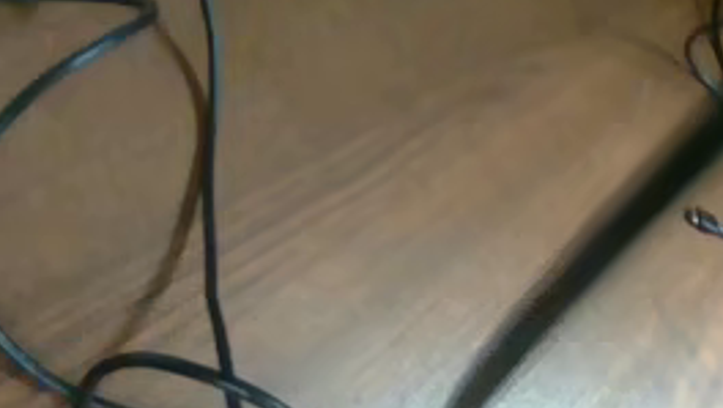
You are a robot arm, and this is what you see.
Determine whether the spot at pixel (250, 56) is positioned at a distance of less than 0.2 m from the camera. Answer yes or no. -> No.
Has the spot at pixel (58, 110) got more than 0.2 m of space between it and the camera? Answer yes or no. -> Yes.
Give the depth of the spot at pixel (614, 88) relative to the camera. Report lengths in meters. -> 0.671 m.
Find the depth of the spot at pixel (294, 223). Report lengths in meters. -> 0.458 m.
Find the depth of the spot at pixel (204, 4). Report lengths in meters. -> 0.484 m.
